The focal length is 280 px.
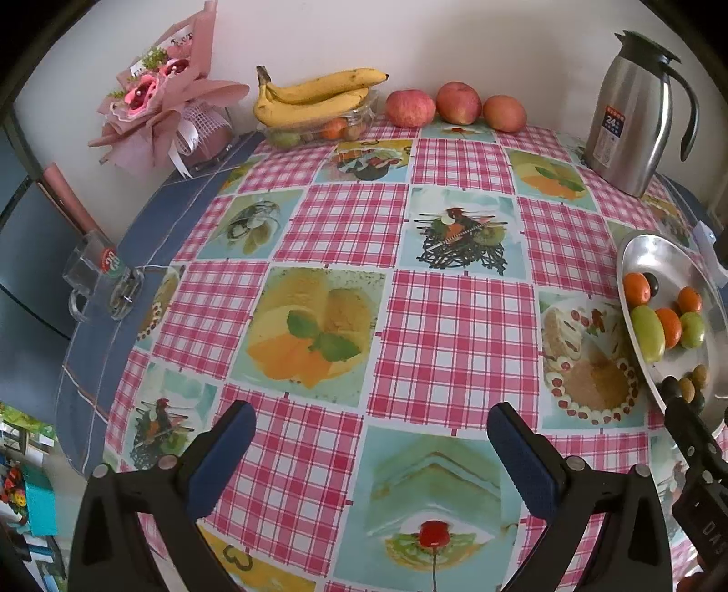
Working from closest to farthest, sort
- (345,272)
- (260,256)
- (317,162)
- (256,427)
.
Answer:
(256,427), (345,272), (260,256), (317,162)

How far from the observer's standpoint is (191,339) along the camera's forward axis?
0.24 metres

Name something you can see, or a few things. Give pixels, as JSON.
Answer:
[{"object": "plate", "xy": [655, 254]}, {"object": "pink bouquet", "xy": [164, 114]}, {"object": "glass mug", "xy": [93, 278]}]

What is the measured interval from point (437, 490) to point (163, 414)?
247 mm

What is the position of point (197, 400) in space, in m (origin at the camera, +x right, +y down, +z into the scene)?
(-0.152, 0.071, 0.207)

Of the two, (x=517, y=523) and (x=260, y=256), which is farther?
(x=260, y=256)

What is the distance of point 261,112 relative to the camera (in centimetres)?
32.3

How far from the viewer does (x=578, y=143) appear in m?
0.32

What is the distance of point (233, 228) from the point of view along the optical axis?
306 mm

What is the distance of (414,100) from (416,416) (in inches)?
16.62

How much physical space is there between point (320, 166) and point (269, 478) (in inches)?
14.20

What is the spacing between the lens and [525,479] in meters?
0.07

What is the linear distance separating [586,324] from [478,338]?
10.5 centimetres

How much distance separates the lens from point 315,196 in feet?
1.01

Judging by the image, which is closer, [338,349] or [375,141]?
[338,349]

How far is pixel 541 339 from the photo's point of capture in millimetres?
190

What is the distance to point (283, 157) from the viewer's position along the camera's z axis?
1.208 ft

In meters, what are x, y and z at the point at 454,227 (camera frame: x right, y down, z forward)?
(0.083, -0.090, 0.252)
